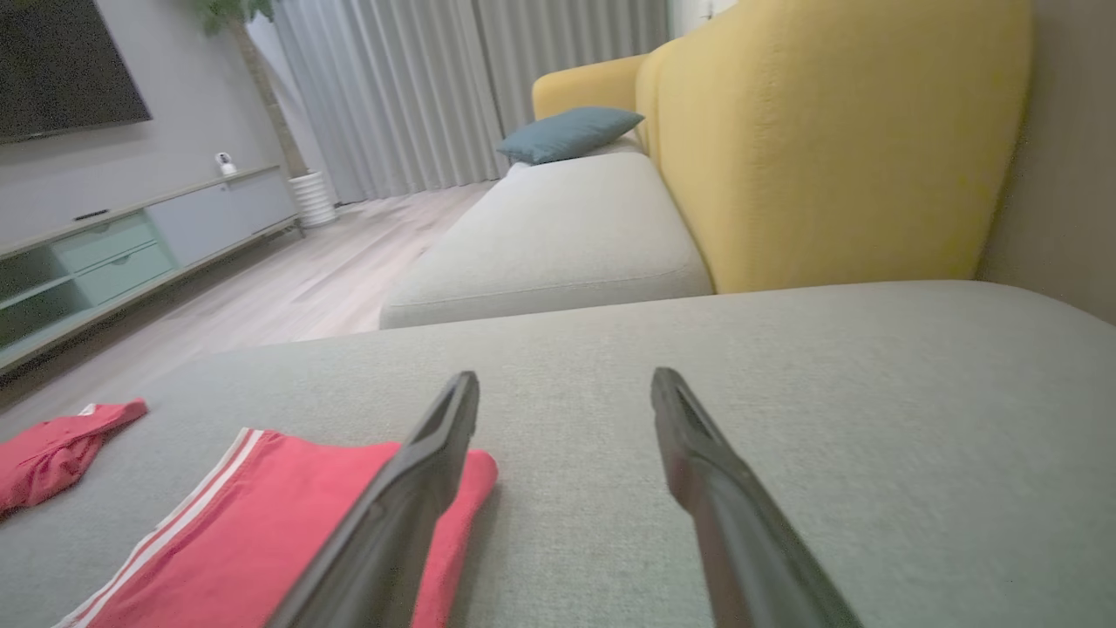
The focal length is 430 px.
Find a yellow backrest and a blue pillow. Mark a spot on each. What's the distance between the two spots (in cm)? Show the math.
Yellow backrest: at (831, 107), depth ≈ 44.9 cm
Blue pillow: at (575, 132), depth ≈ 163.1 cm
Gap in the image plane ≈ 61.2 cm
Depth gap = 163.1 - 44.9 = 118.2 cm
Straight-line distance = √(gap in the image plane² + depth gap²) = √(61.2² + 118.2²) = 133.1 cm
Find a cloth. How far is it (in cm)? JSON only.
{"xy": [207, 574], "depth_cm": 22.2}
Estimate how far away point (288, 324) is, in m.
1.648
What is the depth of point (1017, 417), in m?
0.255
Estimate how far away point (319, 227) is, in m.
3.281
